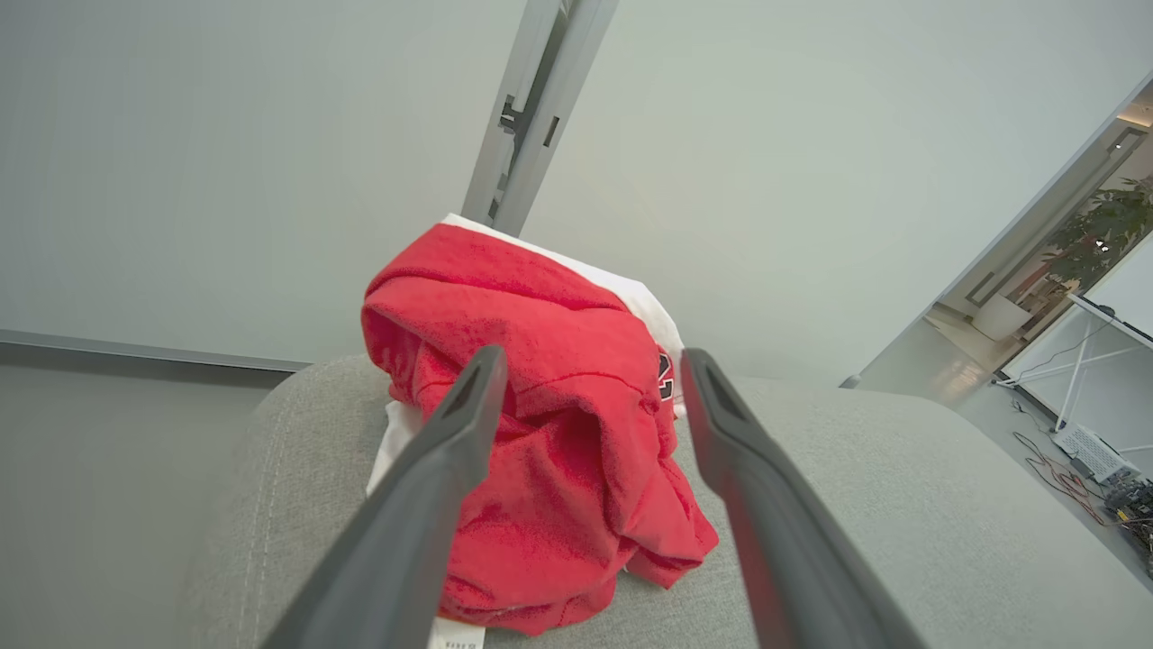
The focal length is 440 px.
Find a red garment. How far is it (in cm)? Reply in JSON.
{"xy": [582, 510], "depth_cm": 17.1}
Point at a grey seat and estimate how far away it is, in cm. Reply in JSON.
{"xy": [978, 551], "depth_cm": 42.3}
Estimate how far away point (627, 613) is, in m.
0.233
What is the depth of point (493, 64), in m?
0.460
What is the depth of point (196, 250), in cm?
48.4
